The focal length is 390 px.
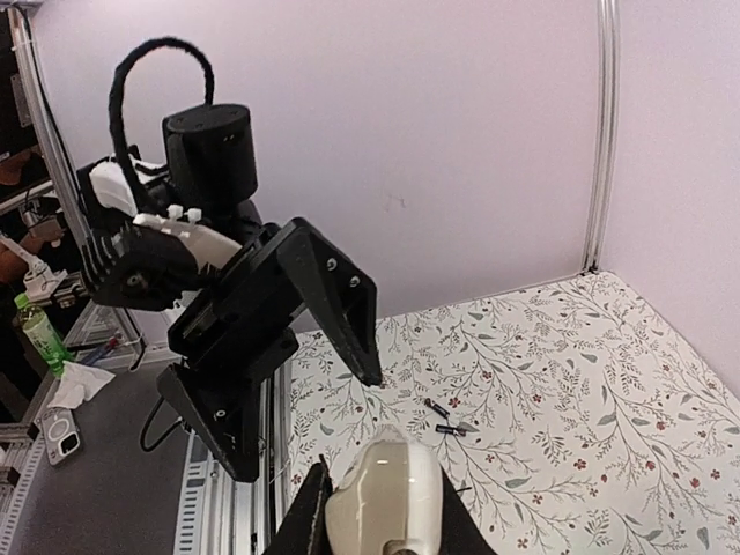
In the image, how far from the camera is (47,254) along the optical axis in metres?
0.996

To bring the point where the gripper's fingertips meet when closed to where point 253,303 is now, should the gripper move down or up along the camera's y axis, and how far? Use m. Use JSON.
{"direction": "up", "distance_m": 0.037}

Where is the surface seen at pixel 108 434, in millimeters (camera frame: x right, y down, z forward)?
(-462, 279, 547)

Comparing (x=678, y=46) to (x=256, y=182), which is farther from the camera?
(x=678, y=46)

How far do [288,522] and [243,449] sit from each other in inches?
5.53

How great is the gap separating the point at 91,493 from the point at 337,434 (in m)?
0.414

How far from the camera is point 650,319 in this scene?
0.621 m

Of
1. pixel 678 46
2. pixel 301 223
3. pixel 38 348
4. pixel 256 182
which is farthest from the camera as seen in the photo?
pixel 38 348

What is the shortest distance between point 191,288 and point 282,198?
49.9cm

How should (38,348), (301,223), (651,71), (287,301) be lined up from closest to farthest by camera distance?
(301,223), (287,301), (651,71), (38,348)

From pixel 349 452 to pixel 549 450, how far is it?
273 millimetres

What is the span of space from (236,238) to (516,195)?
0.631m

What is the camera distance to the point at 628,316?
2.110 feet

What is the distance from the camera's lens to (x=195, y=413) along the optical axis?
179mm

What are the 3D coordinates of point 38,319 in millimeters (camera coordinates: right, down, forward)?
(-683, 91, 606)

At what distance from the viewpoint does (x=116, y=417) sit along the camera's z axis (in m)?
0.579

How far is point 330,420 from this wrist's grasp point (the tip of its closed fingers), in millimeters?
496

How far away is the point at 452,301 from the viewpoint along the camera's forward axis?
2.729 feet

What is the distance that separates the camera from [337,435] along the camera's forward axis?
0.531 m

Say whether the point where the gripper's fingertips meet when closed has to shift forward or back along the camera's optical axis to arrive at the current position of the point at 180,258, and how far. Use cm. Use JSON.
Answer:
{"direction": "forward", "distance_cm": 6.8}

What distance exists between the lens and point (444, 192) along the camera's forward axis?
70.1cm

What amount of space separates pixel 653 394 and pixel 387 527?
62.5 cm

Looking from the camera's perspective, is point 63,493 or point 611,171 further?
point 611,171

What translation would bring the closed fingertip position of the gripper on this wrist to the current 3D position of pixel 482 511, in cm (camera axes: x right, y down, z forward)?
(2.1, -0.6, -2.7)

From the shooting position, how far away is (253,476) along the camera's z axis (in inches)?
7.10

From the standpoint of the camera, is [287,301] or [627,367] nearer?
[287,301]

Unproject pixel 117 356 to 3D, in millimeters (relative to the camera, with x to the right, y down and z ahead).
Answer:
(-552, 177, 723)
